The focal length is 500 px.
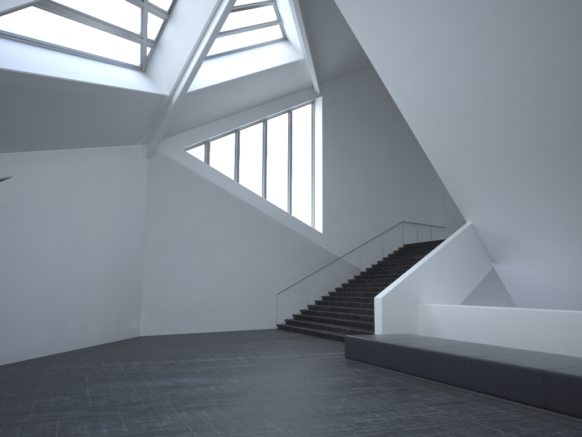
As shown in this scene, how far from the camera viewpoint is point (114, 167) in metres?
14.0

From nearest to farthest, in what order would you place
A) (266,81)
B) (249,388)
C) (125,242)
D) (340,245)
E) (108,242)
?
(249,388), (108,242), (125,242), (266,81), (340,245)

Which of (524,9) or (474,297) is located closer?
(524,9)

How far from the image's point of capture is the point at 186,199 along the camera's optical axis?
16.8m

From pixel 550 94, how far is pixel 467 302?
52.6 ft

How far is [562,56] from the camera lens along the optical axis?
356 inches

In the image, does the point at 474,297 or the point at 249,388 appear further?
the point at 474,297

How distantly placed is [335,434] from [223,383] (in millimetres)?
3145

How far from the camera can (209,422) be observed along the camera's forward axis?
18.3 ft

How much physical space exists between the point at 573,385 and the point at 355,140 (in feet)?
58.6

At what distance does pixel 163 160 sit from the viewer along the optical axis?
16473mm

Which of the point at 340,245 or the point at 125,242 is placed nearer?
the point at 125,242

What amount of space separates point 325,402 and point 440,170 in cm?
1074

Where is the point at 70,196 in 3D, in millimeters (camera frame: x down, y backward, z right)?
(-515, -11867, -5186)

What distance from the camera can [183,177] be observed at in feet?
55.3

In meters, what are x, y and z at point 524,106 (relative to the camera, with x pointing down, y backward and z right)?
(-2.39, -10.74, 4.97)

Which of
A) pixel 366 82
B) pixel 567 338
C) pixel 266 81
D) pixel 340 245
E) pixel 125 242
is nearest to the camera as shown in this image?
pixel 567 338

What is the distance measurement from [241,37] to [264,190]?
5734 mm

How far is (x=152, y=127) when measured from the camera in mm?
15361

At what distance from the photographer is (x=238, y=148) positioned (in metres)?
19.0

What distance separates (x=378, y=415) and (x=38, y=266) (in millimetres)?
8047

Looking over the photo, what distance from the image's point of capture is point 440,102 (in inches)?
504

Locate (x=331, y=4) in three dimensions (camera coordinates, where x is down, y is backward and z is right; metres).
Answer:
(-7.02, -16.57, 1.34)
